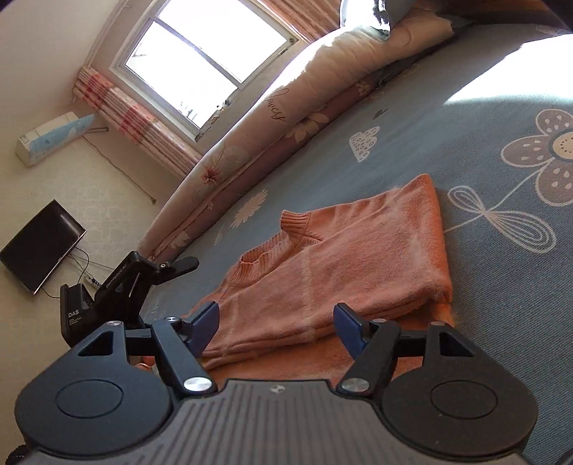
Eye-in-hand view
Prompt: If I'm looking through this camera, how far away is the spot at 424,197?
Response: 22.5 cm

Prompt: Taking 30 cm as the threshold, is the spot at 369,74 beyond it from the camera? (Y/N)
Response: Y

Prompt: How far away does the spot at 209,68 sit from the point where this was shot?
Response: 207.0 cm

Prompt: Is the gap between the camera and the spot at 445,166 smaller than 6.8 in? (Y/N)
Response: N

